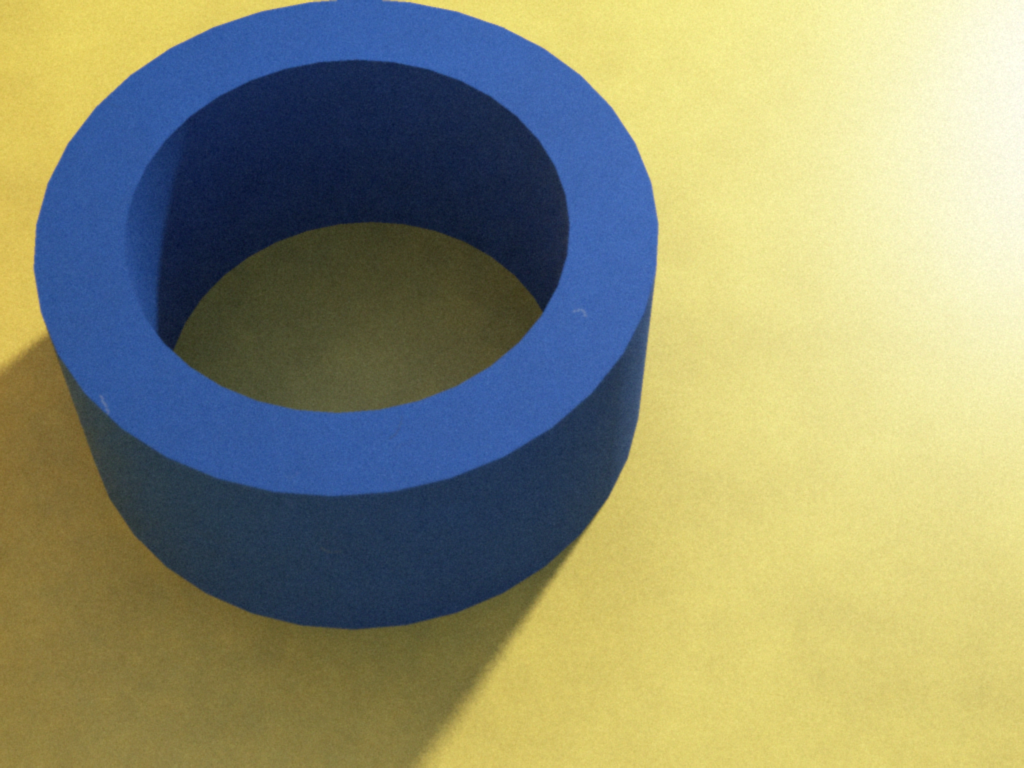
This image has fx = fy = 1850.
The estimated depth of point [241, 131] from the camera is 34 centimeters.
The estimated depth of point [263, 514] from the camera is 30 centimeters.
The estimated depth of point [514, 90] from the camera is 33 centimeters.
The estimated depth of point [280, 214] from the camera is 37 centimeters.
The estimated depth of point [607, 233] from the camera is 32 centimeters.
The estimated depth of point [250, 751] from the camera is 32 centimeters.
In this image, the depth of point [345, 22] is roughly 34 centimeters.
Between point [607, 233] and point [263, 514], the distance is 8 centimeters.
